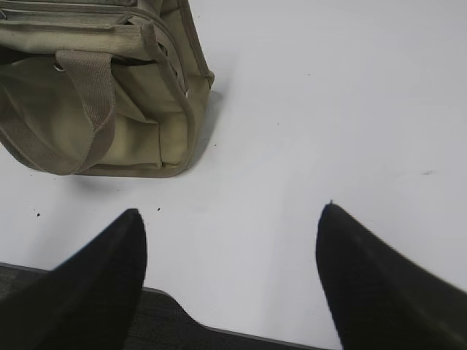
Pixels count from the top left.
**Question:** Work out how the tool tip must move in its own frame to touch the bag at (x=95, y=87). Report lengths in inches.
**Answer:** 4.4 inches to the left, 0.1 inches up, 8.2 inches forward

